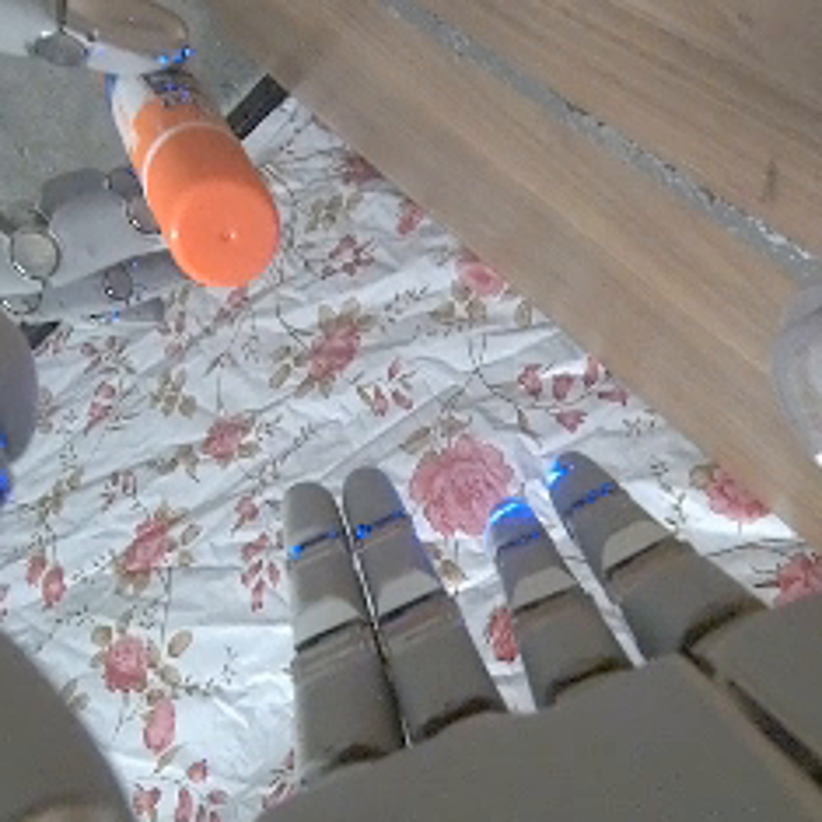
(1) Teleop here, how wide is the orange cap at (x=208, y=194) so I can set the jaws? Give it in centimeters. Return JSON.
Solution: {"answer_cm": 2.4}
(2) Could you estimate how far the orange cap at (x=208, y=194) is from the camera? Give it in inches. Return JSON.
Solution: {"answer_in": 6.8}
